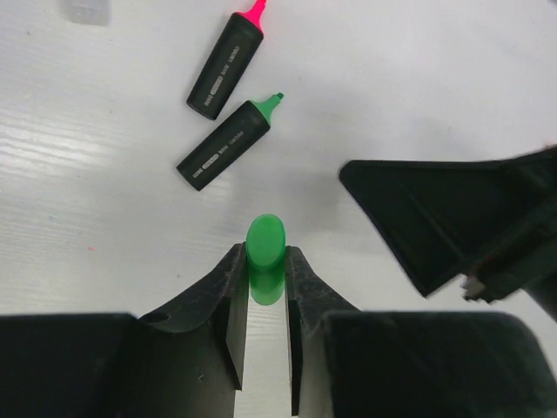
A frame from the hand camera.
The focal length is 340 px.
<question>Compute the depth of pixel (59, 131) in camera coordinates. [inches]</question>
<answer>It's about 8.3 inches away.</answer>
<question>Does the camera see pixel (367, 67) at a greater distance than pixel (506, 208)?</question>
<answer>Yep</answer>
<question>From the camera's point of view, is pixel (432, 236) or pixel (407, 31) farther away?</question>
<answer>Pixel (407, 31) is deeper.</answer>
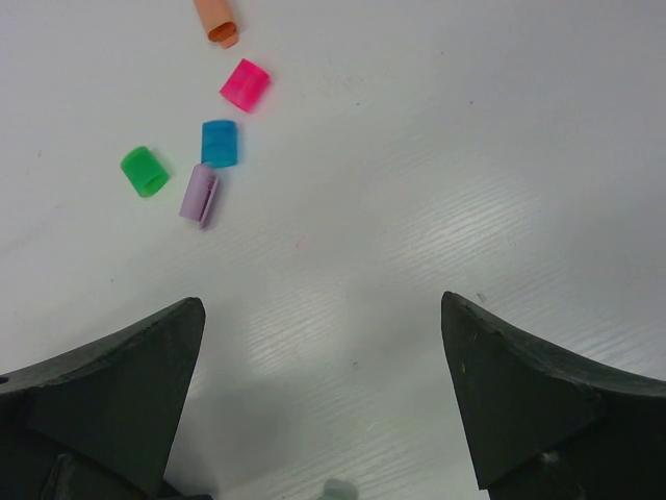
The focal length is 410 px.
<question>Compute the depth of pixel (296, 346) in camera coordinates. [inches]</question>
<answer>It's about 11.0 inches away.</answer>
<question>Does the camera see pixel (404, 93) at a greater distance than pixel (129, 82)?</question>
<answer>Nope</answer>
